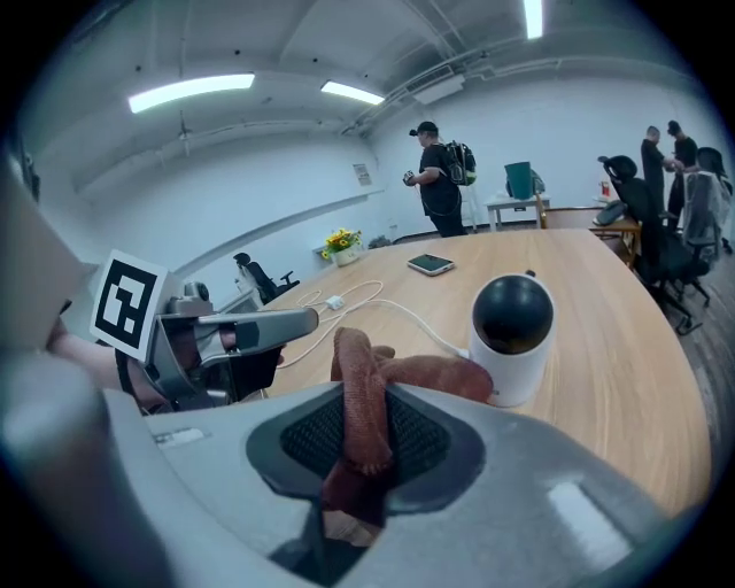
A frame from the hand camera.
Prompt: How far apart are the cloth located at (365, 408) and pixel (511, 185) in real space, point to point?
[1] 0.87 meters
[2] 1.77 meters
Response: [2] 1.77 meters

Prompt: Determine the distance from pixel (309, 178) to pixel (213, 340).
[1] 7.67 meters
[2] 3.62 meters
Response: [2] 3.62 meters

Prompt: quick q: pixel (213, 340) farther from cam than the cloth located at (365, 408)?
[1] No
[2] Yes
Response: [2] Yes

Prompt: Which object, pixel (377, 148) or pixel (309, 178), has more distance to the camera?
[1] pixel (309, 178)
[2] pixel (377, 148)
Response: [2] pixel (377, 148)

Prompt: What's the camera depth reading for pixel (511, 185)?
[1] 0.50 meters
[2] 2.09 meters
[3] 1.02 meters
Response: [3] 1.02 meters

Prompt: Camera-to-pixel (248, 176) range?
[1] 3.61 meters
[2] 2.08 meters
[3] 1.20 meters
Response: [2] 2.08 meters

